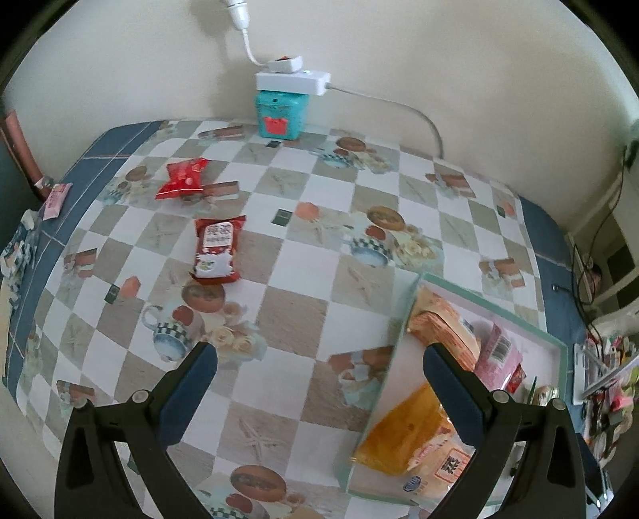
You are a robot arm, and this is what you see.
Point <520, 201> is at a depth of 38.5cm.
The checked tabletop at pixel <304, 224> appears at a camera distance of 29.1cm.
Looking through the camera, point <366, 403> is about 20.4cm away.
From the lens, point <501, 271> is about 28.9cm away.
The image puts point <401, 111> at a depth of 34.5cm.
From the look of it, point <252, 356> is 21.7cm from the camera.
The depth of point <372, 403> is 20.4cm.
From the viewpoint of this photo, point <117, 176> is 31.8cm away.
